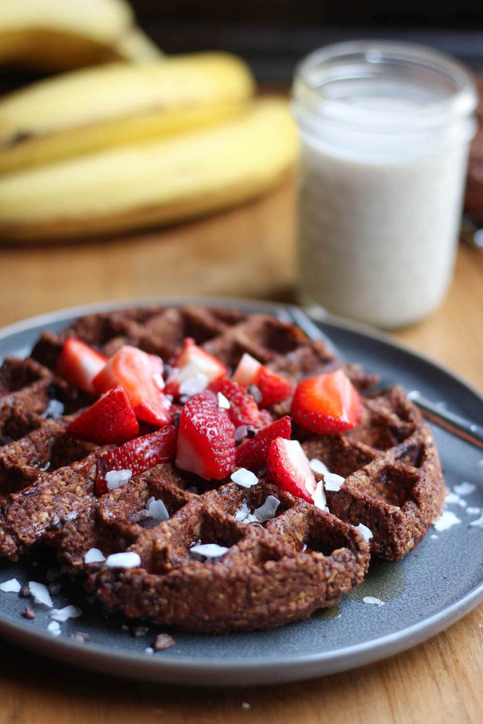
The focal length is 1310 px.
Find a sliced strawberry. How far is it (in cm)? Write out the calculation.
Position in the image: (205, 438)
Opposite edges: (201, 392), (210, 479)
Size in pixels = sqrt((210 - 201)^2 + (479 - 392)^2) = 87 px
True size ≈ 2.6 cm
Depth = focal length * true size / size in pixels = 1310 * 2.6 / 87 = 39.1 cm
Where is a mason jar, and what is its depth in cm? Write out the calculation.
Position in the image: (379, 177)
Opposite edges: (373, 323), (388, 43)
Size in pixels = sqrt((388 - 373)^2 + (323 - 43)^2) = 280 px
True size ≈ 10.8 cm
Depth = focal length * true size / size in pixels = 1310 * 10.8 / 280 = 50.5 cm
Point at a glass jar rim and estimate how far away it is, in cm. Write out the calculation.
Position in the image: (374, 62)
Opposite edges: (294, 83), (475, 90)
Size in pixels = sqrt((475 - 294)^2 + (90 - 83)^2) = 181 px
True size ≈ 6.9 cm
Depth = focal length * true size / size in pixels = 1310 * 6.9 / 181 = 49.9 cm
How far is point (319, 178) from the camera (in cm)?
50.2
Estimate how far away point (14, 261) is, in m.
0.574
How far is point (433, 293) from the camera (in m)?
0.527
